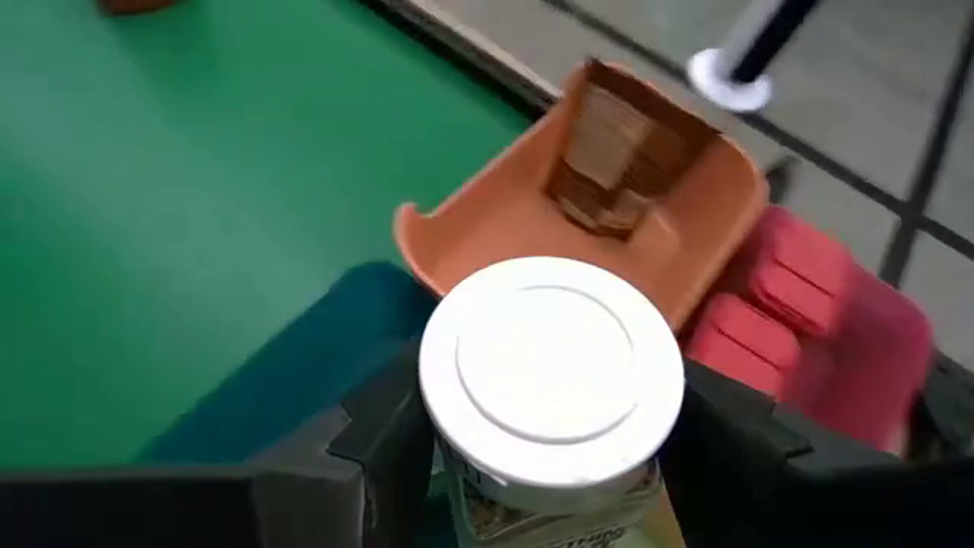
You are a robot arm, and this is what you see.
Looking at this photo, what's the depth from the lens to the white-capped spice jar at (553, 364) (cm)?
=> Around 8.5 cm.
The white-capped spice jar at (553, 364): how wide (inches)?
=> Around 1.7 in.
